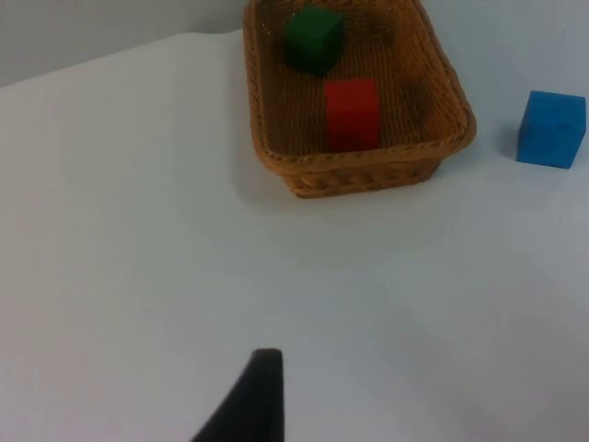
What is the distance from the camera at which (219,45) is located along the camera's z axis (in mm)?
709

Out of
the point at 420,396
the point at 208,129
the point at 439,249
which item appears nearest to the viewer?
the point at 420,396

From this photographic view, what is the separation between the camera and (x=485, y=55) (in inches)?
26.19

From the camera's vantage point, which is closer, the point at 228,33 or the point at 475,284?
the point at 475,284

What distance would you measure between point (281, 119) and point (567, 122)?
27.1cm

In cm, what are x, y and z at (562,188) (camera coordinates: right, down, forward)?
(24.5, -4.0, 52.7)

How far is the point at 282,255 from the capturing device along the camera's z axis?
1.622 ft

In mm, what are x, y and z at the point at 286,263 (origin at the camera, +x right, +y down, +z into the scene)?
(-10, 28, 488)

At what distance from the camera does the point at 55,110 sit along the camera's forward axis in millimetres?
642

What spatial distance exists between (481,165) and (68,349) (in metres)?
0.41

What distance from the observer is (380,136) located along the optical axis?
22.34 inches

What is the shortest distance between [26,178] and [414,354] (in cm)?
41.7

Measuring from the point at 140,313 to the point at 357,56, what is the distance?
389 millimetres

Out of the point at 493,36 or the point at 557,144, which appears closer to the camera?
the point at 557,144

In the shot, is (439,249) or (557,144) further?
(557,144)

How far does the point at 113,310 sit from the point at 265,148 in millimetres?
185

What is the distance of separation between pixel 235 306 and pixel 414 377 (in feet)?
0.50

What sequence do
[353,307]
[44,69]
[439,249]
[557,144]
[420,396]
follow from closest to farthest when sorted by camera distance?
[420,396], [353,307], [439,249], [557,144], [44,69]

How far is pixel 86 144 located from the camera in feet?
1.98

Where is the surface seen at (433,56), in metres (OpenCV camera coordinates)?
(0.133, -0.173, 0.562)

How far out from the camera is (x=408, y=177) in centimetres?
52.0

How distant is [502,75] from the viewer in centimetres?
63.9

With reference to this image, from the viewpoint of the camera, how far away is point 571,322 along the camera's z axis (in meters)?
0.44
